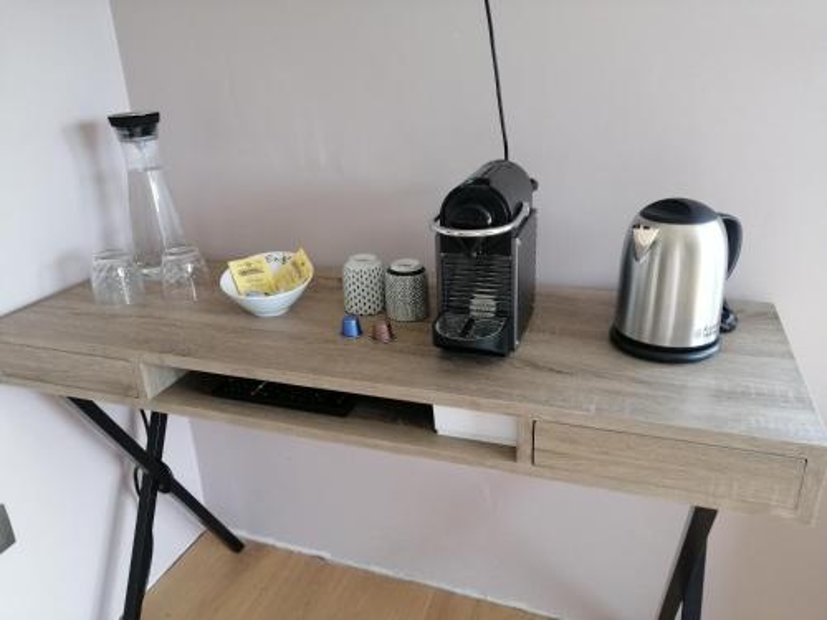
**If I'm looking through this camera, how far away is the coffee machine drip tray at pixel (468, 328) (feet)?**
4.2 feet.

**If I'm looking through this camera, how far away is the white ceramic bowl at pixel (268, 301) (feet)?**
4.7 feet.

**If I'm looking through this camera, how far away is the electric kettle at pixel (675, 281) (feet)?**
4.0 feet.

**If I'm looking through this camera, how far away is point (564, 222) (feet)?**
5.0 feet.

